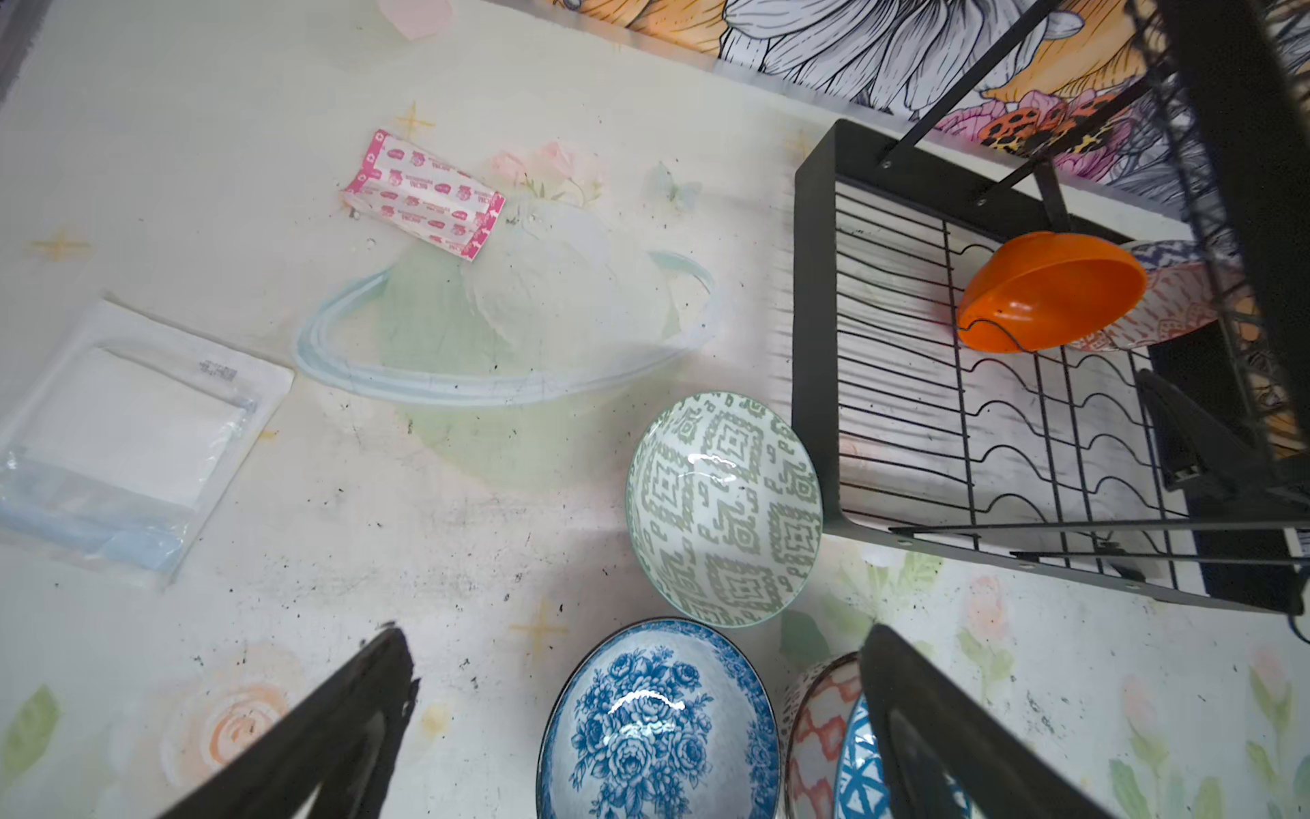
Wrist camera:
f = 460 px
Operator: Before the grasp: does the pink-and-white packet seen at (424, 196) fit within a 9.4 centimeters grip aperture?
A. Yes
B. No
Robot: A.
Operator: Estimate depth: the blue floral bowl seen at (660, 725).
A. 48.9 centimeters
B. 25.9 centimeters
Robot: B.
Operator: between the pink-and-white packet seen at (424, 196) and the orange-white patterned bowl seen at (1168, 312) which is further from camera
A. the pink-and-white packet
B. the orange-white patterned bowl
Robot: B.
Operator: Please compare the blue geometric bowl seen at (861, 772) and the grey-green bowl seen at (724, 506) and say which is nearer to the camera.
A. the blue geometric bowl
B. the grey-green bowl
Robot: A.
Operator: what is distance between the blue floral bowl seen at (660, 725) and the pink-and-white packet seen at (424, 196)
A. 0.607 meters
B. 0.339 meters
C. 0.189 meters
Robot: B.
